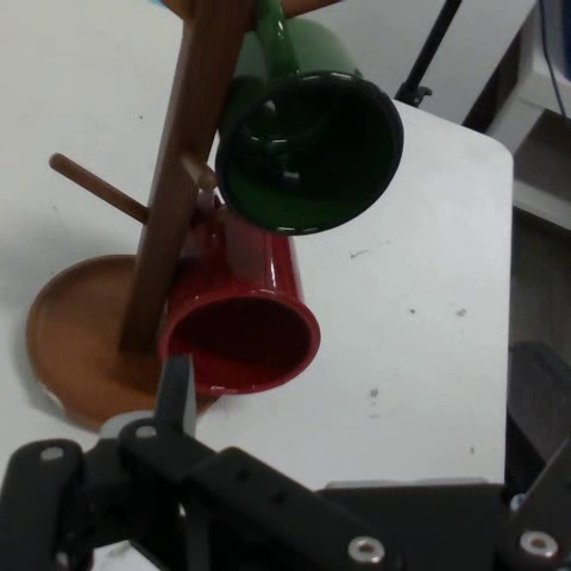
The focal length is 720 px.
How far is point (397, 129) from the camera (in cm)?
33.8
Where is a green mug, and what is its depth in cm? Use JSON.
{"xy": [312, 133], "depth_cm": 40.6}
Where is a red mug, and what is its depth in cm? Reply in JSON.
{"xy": [243, 321], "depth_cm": 50.7}
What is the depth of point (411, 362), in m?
0.581
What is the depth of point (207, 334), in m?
0.492
